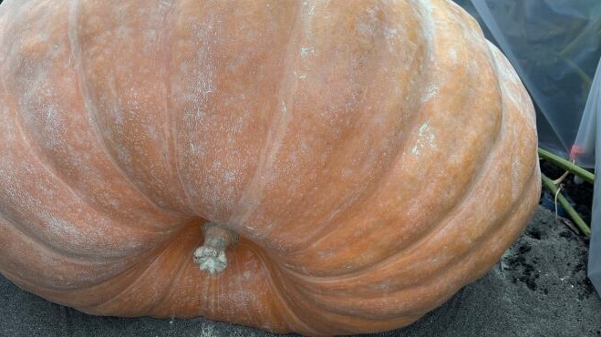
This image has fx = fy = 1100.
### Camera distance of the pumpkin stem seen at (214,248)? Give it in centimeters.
Estimated at 224.0 cm.

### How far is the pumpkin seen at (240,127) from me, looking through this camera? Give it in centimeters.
Roughly 207.8 cm.

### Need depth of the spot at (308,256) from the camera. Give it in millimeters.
That's 2158 mm.

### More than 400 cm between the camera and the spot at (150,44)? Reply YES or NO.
NO

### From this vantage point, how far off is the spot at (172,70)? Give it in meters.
2.103 m from the camera.

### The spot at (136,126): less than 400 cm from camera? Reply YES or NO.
YES

